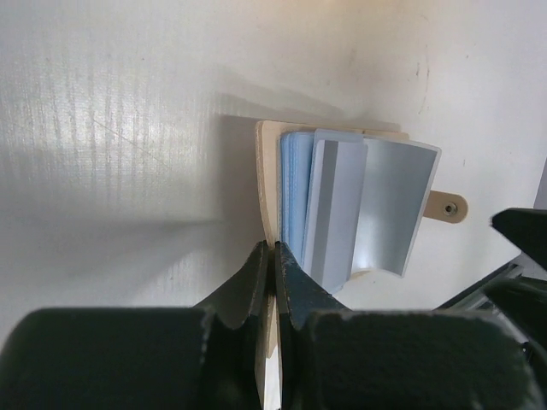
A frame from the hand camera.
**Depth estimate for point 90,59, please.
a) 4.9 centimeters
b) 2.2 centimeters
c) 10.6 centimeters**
c)

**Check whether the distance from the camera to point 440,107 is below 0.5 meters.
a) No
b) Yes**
b)

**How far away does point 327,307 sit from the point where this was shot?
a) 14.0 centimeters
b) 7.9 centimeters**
b)

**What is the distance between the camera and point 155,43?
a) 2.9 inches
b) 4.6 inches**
b)

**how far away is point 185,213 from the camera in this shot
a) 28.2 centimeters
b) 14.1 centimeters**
b)

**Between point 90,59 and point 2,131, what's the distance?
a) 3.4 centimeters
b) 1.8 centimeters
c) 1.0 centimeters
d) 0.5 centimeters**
a)

